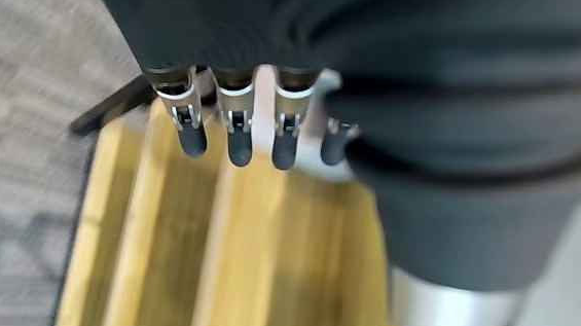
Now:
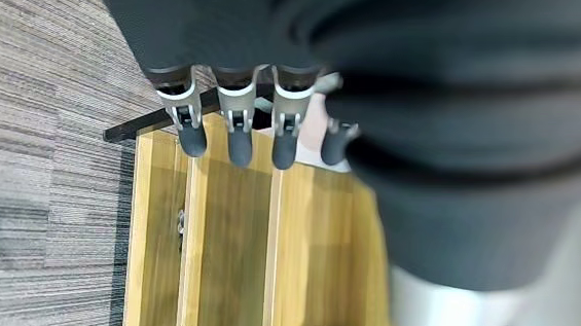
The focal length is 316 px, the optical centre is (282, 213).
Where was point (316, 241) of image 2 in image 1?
[284, 265]
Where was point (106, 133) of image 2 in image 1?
[72, 124]
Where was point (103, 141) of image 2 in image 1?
[66, 134]
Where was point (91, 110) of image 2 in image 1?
[57, 99]
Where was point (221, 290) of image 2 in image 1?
[165, 324]
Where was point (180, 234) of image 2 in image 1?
hidden
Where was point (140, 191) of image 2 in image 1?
[94, 194]
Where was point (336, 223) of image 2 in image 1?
[320, 248]
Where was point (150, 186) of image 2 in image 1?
[108, 190]
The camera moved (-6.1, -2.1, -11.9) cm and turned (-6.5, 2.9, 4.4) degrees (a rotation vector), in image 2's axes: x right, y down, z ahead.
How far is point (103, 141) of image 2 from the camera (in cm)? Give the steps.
Match in image 1: (66, 134)
Lens distortion: small
Corrected for the turn = (66, 134) rotated by (6.5, -2.9, -4.4) degrees = (26, 110)
Parallax in x = 26 - 103 = -77 px
Pixels from centre = 26 - 282 = -256 px
Depth = (focal length × move right - pixels from centre × move ahead) / parallax = (316 × (-6.1) - (-256) × (-11.9)) / (-77) = (-1927.6 - 3046.4) / (-77) = -4974 / (-77) = 64.6 cm
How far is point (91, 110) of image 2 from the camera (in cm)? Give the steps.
Match in image 1: (57, 99)
Lens distortion: small
Corrected for the turn = (57, 99) rotated by (6.5, -2.9, -4.4) degrees = (10, 71)
Parallax in x = 10 - 91 = -81 px
Pixels from centre = 10 - 282 = -272 px
Depth = (focal length × move right - pixels from centre × move ahead) / parallax = (316 × (-6.1) - (-272) × (-11.9)) / (-81) = (-1927.6 - 3236.8) / (-81) = -5164.4 / (-81) = 63.8 cm
